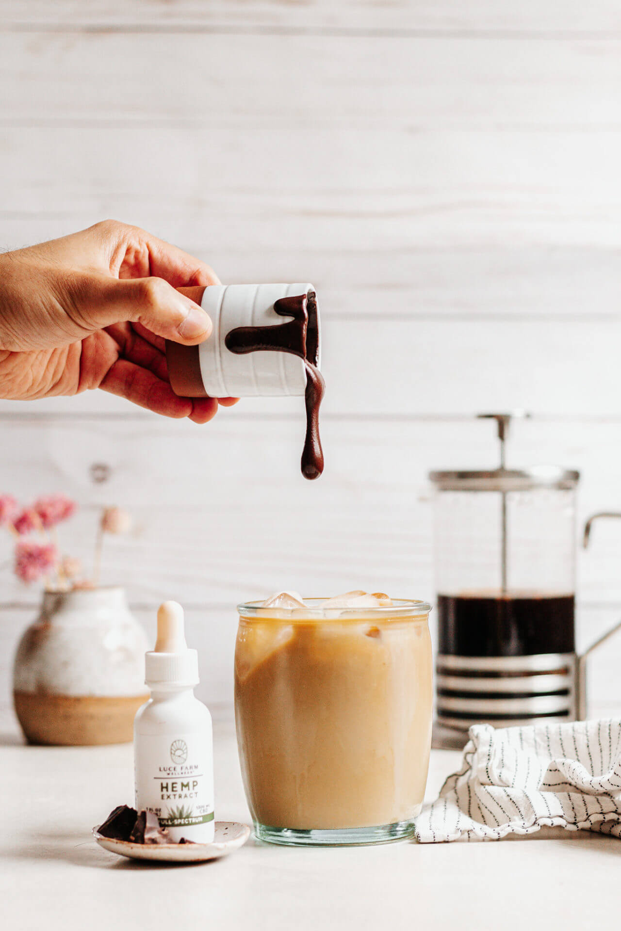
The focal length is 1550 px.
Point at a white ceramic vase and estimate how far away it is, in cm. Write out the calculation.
Pixel: (80, 669)
Opposite edges: (63, 744), (99, 589)
Span in the image = sqrt((99 - 63)^2 + (744 - 589)^2) = 159 px
Physical span ≈ 10.1 cm
Distance from the camera = focal length * physical span / span in the image = 1550 * 10.1 / 159 = 98.5 cm
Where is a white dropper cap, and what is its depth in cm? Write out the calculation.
Pixel: (171, 651)
Opposite edges: (170, 601), (171, 684)
Span in the image = sqrt((171 - 170)^2 + (684 - 601)^2) = 83 px
Physical span ≈ 3.5 cm
Distance from the camera = focal length * physical span / span in the image = 1550 * 3.5 / 83 = 65.4 cm
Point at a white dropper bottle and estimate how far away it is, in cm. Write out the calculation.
Pixel: (175, 737)
Opposite edges: (166, 601), (181, 838)
Span in the image = sqrt((181 - 166)^2 + (838 - 601)^2) = 237 px
Physical span ≈ 9.9 cm
Distance from the camera = focal length * physical span / span in the image = 1550 * 9.9 / 237 = 64.7 cm
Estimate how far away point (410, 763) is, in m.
0.683
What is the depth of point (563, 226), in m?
1.165
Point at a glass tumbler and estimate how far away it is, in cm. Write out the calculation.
Pixel: (333, 720)
Opposite edges: (333, 608), (333, 842)
Span in the image = 842 - 608 = 234 px
Physical span ≈ 10.2 cm
Distance from the camera = focal length * physical span / span in the image = 1550 * 10.2 / 234 = 67.6 cm
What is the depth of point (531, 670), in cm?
96.4
